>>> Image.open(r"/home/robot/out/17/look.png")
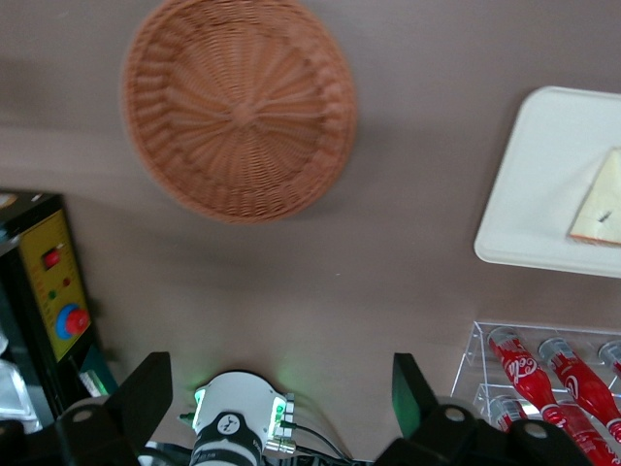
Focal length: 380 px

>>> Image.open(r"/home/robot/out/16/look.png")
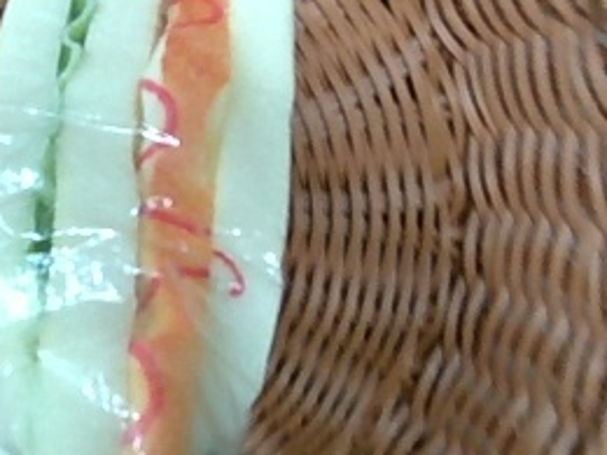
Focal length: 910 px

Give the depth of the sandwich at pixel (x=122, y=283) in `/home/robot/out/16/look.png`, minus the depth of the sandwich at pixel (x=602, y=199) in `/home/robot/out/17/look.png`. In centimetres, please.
-43.9 cm
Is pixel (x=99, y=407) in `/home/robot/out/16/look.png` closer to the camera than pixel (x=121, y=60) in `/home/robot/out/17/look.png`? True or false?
true
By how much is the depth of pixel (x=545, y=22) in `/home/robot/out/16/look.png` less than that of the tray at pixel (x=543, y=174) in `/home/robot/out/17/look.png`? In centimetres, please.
34.3 cm
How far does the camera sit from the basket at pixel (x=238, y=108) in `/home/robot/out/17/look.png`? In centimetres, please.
51.1 cm
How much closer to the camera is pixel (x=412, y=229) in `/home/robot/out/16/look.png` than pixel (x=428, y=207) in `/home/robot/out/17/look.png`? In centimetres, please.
33.5 cm
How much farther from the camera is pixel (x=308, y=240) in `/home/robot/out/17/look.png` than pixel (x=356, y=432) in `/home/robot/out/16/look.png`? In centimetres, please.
35.1 cm
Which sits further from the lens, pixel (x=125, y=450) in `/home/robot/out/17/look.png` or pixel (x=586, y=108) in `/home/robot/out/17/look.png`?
pixel (x=586, y=108) in `/home/robot/out/17/look.png`
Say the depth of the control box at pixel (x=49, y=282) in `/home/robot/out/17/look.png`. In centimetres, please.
57.0 cm
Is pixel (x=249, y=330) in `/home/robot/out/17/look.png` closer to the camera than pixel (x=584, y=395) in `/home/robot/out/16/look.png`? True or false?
false
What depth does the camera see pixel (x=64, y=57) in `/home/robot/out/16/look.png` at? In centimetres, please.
13.0 cm
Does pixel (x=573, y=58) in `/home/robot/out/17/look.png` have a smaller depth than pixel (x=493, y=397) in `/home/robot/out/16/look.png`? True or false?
false
